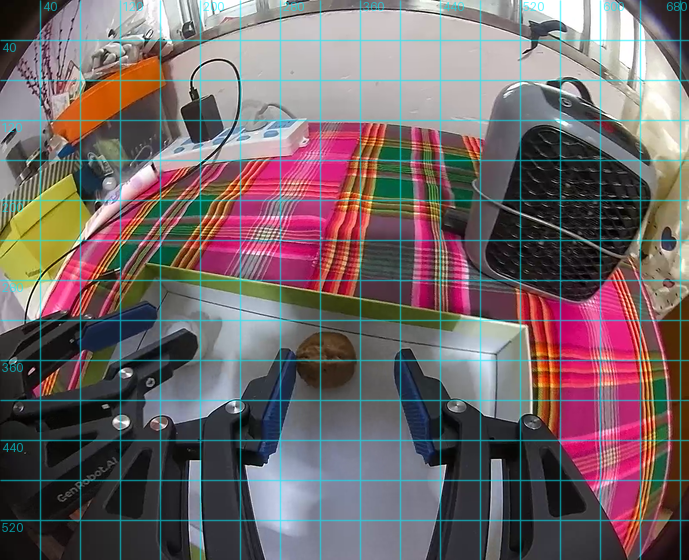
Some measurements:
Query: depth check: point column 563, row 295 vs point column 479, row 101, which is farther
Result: Point column 479, row 101.
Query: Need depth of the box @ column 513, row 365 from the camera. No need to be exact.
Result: Roughly 11 cm.
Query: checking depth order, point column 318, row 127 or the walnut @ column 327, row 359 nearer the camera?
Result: The walnut @ column 327, row 359.
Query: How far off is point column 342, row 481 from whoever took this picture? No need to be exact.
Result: Roughly 10 cm.
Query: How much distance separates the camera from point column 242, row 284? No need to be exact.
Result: Roughly 14 cm.
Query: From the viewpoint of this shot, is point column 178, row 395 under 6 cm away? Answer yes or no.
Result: No.
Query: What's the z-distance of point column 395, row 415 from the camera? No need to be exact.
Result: Roughly 12 cm.
